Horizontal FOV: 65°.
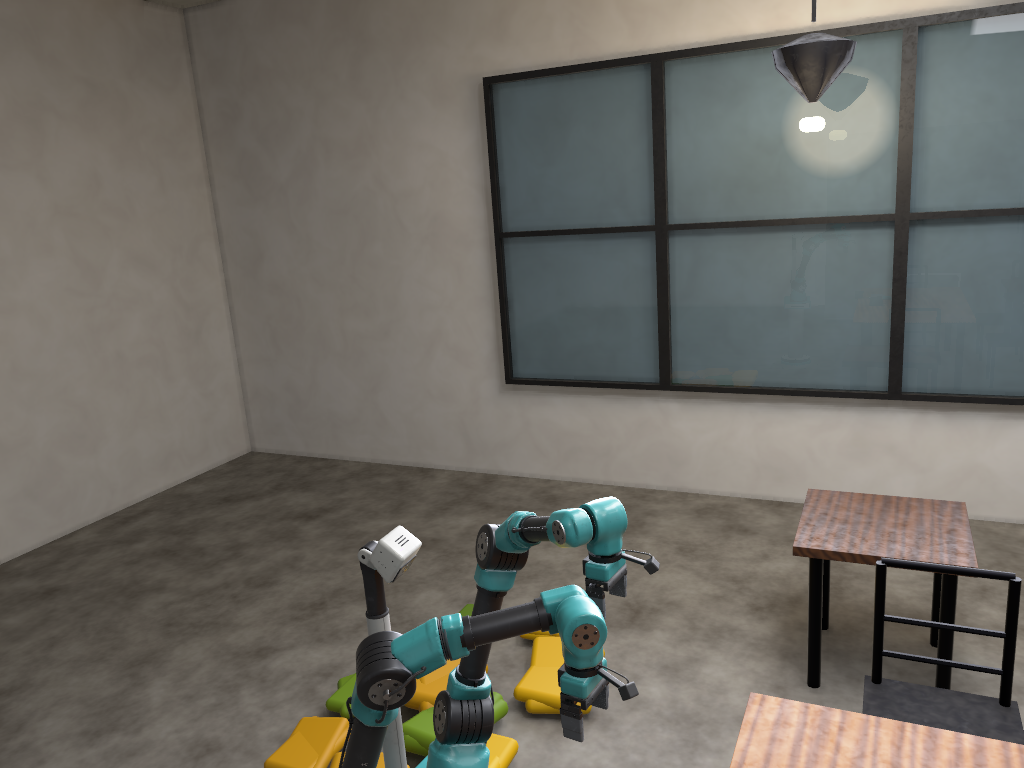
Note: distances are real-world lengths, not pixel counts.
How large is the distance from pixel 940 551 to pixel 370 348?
4794 millimetres

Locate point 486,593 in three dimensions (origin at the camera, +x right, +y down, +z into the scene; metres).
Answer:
(-0.062, 0.510, 1.955)

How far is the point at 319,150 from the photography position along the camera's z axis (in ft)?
21.86

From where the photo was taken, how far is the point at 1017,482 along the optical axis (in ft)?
16.67

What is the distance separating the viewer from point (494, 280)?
628.0 centimetres

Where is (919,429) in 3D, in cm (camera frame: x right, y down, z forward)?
(266.2, 29.7, 524.8)

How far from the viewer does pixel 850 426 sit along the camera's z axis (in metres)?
5.42

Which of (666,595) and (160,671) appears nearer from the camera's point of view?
(160,671)

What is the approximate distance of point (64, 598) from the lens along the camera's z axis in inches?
199.55

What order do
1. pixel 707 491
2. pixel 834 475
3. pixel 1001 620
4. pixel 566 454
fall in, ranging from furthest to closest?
pixel 566 454 → pixel 707 491 → pixel 834 475 → pixel 1001 620

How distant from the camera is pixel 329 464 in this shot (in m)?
7.28

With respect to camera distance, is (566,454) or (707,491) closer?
(707,491)

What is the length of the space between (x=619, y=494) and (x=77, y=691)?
3.70m

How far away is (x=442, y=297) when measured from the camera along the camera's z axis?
256.45 inches

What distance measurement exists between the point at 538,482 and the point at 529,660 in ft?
8.18

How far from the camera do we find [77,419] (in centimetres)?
614.2

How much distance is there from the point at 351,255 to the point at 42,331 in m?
2.37

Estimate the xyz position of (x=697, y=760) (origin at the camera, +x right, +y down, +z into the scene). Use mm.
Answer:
(755, 1531, 3268)

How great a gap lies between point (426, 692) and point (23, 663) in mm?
2400

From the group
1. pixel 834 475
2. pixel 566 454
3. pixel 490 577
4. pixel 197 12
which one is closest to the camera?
pixel 490 577

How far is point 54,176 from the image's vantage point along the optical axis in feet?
19.36

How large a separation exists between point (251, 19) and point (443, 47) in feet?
6.01

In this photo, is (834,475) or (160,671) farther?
(834,475)
